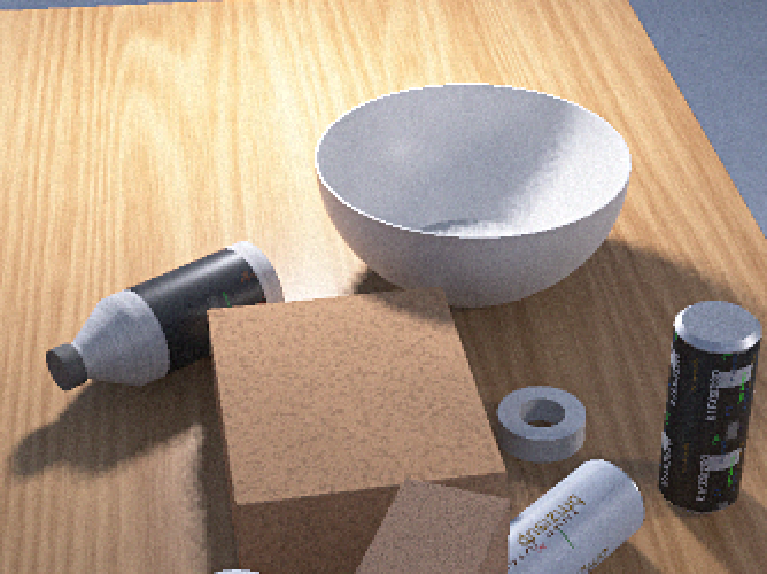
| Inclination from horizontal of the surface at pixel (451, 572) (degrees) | 0 |
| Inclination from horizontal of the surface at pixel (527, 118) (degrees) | 78 |
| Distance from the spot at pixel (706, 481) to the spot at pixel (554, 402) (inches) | 5.3 |
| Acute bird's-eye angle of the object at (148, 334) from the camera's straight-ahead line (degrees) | 51 |
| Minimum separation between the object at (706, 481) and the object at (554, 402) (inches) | 2.4 |
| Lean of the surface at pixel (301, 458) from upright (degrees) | 90 |
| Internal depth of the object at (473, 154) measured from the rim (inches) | 3.6 |
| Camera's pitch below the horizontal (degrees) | 33 |
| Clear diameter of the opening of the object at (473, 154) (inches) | 9.1 |
